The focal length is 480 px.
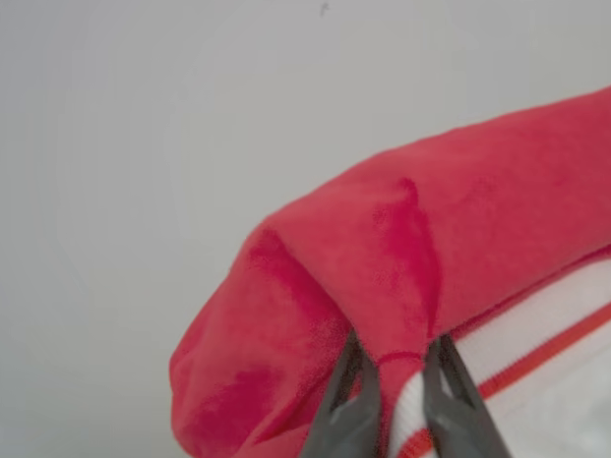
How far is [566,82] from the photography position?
0.356m

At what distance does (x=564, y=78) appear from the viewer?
355 mm

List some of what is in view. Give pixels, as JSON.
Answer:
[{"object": "shirt", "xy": [482, 209]}]

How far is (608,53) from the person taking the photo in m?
0.338

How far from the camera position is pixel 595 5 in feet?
1.062

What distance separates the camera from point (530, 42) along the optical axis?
0.349 meters

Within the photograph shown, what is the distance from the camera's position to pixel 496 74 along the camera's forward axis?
367 mm
